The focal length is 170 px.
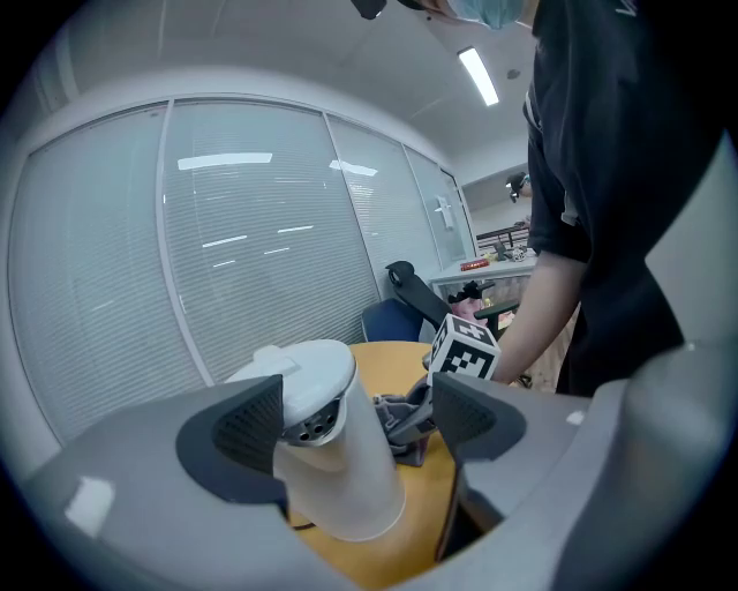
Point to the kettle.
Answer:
(340, 463)

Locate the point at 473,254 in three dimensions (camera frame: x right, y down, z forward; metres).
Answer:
(2.129, -0.785, 3.173)

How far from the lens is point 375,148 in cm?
141.6

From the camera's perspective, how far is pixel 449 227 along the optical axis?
7.793 feet

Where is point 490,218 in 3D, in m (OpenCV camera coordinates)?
(2.649, -1.614, 3.145)

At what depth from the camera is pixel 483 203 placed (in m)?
3.137

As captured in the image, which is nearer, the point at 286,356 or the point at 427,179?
the point at 286,356

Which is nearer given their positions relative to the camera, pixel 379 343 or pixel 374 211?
pixel 379 343

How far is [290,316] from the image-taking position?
2.685 ft

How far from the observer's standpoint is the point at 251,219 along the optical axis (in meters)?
0.718

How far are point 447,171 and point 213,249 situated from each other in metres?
3.888

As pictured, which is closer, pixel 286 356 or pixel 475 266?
pixel 286 356

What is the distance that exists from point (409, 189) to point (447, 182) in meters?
1.756

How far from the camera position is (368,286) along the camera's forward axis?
3.887 ft

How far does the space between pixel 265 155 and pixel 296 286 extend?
31.17 inches

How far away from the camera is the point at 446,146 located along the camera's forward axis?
3046mm

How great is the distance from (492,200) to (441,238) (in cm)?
231.4

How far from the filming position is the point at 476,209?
3270 mm
